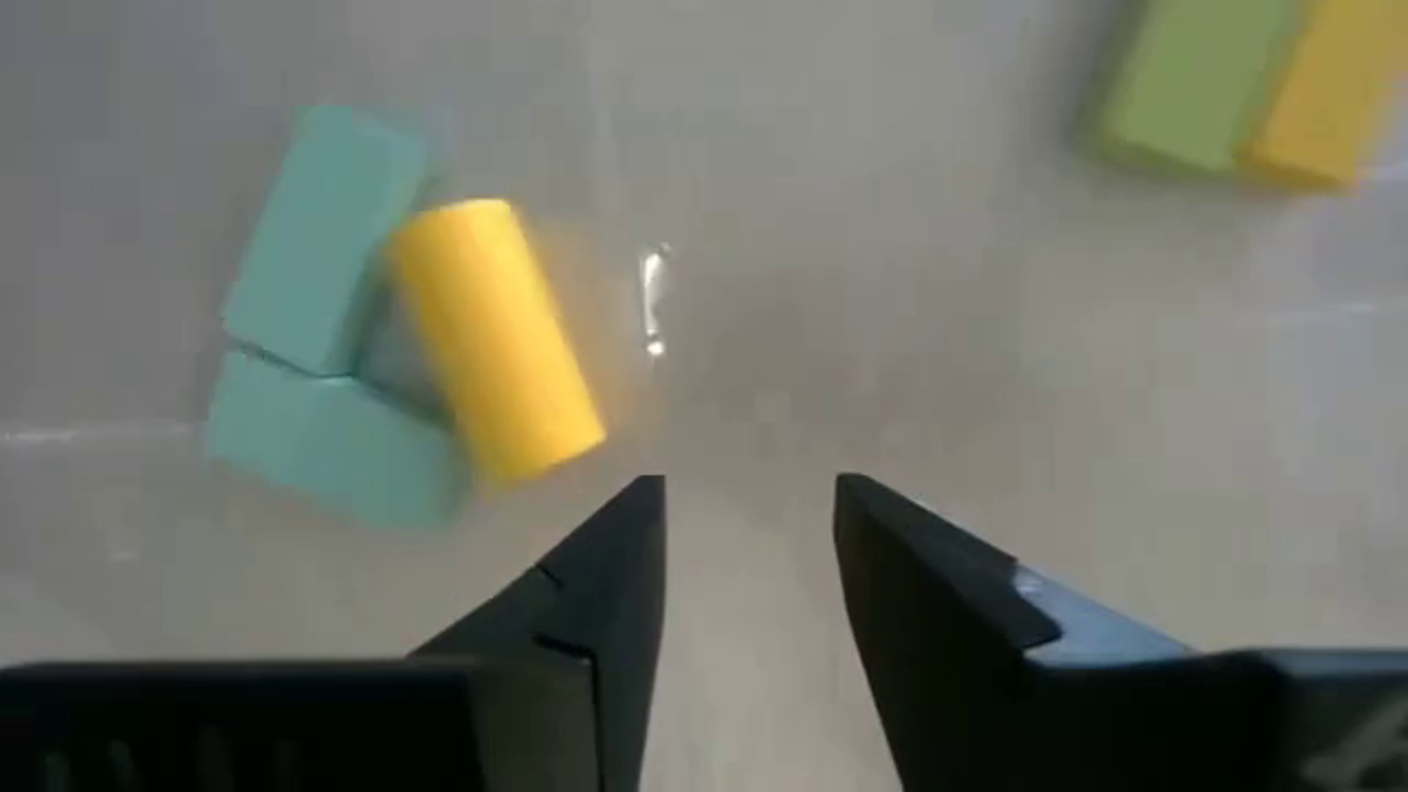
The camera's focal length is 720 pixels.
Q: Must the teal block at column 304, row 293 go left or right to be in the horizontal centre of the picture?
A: Right
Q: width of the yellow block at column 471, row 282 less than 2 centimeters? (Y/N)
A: N
